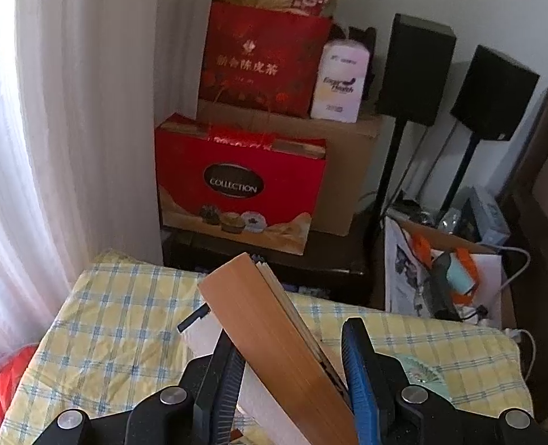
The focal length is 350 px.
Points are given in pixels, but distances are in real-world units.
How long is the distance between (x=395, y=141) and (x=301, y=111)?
11.90 inches

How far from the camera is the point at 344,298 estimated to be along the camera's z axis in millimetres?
780

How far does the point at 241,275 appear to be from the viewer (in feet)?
0.357

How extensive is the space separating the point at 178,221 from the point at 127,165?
25.3cm

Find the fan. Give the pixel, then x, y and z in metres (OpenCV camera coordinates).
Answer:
(284, 346), at (0.003, 0.038, 0.103)

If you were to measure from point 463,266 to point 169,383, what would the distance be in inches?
26.92

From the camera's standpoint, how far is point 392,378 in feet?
0.269

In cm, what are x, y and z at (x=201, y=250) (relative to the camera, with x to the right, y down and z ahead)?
(-15.5, 5.8, 73.9)

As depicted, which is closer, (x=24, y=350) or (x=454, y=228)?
(x=24, y=350)

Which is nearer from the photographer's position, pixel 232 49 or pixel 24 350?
pixel 24 350

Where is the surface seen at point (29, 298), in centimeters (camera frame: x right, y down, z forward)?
(-37.9, 11.1, 43.6)

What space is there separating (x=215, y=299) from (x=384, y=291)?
615 millimetres

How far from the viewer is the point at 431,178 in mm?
1048

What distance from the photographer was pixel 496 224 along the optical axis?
0.849 m

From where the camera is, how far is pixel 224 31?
595 mm

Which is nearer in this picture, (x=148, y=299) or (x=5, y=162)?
(x=5, y=162)

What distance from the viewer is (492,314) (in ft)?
2.279

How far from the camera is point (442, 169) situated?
1.019 m
